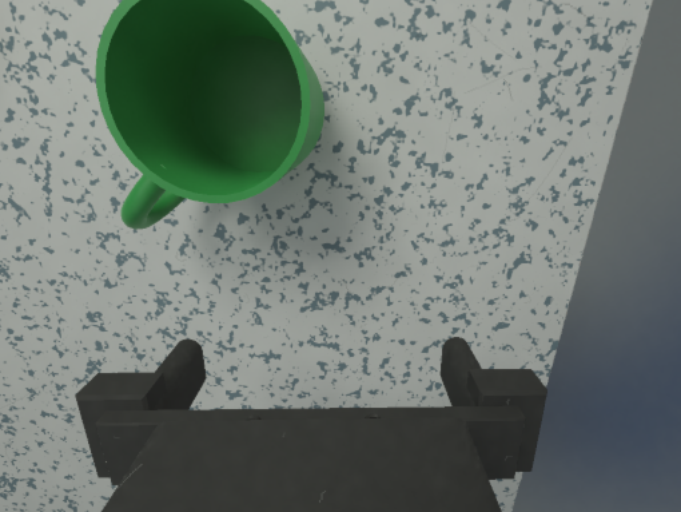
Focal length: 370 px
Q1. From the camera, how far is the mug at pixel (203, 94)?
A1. Approximately 0.197 m.

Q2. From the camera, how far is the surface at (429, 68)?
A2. Approximately 0.193 m.

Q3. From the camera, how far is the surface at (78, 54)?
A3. Approximately 0.197 m.

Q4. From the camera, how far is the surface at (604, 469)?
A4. Approximately 1.128 m.

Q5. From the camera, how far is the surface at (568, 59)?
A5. Approximately 0.190 m.

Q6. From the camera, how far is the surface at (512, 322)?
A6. Approximately 0.241 m.

